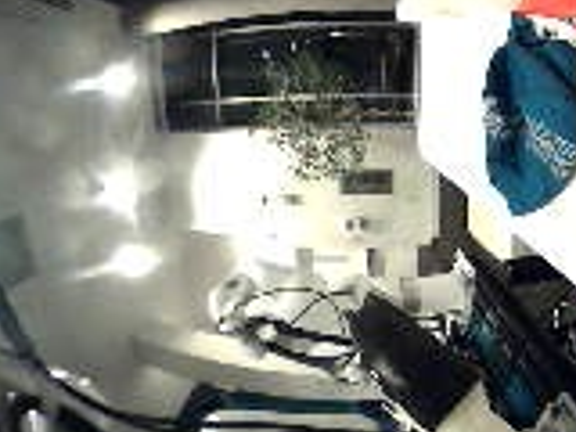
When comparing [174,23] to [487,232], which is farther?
[174,23]

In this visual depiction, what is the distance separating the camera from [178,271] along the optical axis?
199.91 inches

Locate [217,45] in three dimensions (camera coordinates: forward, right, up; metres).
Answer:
(3.957, -1.292, 2.591)

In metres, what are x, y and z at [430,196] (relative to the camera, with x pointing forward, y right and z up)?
(3.660, 2.044, 0.237)

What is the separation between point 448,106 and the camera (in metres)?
0.821

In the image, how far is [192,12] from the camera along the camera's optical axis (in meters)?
2.756

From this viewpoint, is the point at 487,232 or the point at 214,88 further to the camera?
the point at 214,88

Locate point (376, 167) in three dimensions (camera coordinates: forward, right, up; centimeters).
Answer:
(372.0, 122.1, 67.2)

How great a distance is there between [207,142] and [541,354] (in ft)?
14.938

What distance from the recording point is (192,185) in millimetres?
4544

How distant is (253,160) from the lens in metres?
4.174

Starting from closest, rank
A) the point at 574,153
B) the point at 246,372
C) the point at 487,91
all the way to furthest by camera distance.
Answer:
the point at 574,153 < the point at 487,91 < the point at 246,372

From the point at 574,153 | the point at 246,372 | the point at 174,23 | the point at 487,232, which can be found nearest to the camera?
the point at 574,153

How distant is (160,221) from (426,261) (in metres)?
4.459

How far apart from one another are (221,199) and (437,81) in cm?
394.0

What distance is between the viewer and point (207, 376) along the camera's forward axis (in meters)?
4.070

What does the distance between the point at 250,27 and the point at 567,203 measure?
14.145ft

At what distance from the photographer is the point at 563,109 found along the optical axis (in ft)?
0.637

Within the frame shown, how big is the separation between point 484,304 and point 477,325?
7.0cm

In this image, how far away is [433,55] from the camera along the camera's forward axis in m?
0.955

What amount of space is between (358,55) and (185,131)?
3040 millimetres

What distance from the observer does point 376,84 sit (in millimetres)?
3979

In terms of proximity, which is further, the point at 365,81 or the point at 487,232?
the point at 365,81
